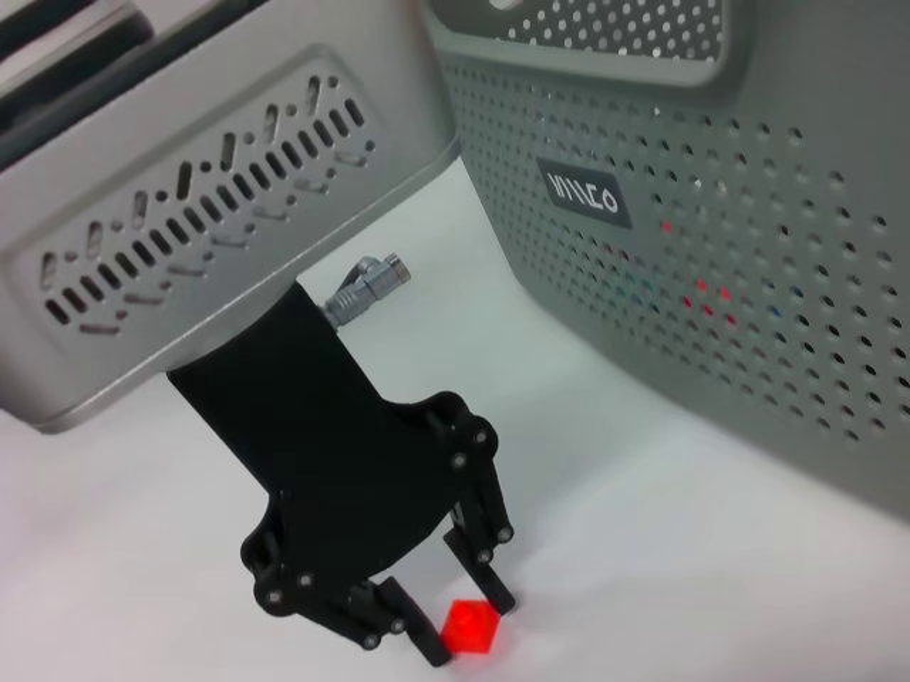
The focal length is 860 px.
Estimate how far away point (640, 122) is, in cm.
25.3
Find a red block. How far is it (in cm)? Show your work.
Position in the image: (471, 625)
Edge pixels: (444, 627), (498, 627)
Span in pixels = 498 - 444 = 54 px
True span ≈ 1.9 cm
Distance = focal length × true span / span in pixels = 860 × 1.9 / 54 = 30.3 cm
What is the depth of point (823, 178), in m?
0.21
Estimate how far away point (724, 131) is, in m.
0.23
